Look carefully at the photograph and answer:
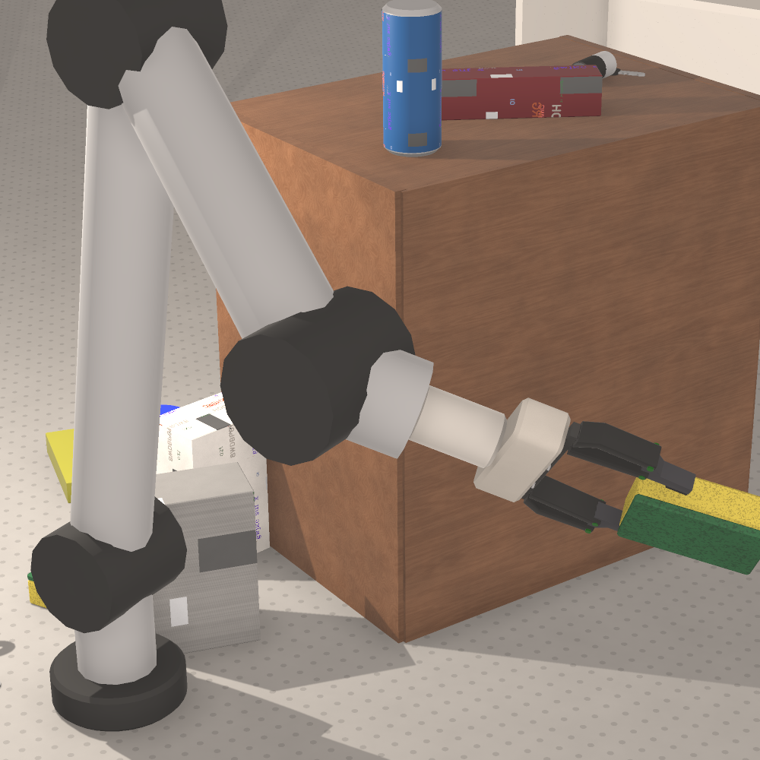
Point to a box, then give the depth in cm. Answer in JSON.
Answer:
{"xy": [213, 560], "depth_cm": 180.4}

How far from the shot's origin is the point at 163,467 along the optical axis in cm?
195.1

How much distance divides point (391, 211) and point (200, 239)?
1.098 ft

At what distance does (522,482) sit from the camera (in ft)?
4.42

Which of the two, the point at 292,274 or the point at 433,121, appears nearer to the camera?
the point at 292,274

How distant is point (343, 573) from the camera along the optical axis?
190.5 cm

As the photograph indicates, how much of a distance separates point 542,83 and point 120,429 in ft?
1.78

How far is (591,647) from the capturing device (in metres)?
1.84

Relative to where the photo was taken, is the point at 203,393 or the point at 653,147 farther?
the point at 203,393

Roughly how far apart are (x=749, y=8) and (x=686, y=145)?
1.19 meters

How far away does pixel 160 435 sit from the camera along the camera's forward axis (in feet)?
6.35

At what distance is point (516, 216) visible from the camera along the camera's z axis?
5.726 feet

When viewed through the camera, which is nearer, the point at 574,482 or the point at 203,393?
the point at 574,482

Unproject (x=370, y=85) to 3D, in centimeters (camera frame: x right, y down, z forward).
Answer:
(-1.0, -29.8, 196.3)

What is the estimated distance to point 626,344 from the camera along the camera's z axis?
188.4 cm

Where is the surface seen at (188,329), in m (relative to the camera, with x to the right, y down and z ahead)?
(-0.253, -0.067, 2.552)

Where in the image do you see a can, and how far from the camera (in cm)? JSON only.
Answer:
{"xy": [412, 77], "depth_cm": 171.4}

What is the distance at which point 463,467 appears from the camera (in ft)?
5.95

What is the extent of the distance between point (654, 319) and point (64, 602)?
0.63 m
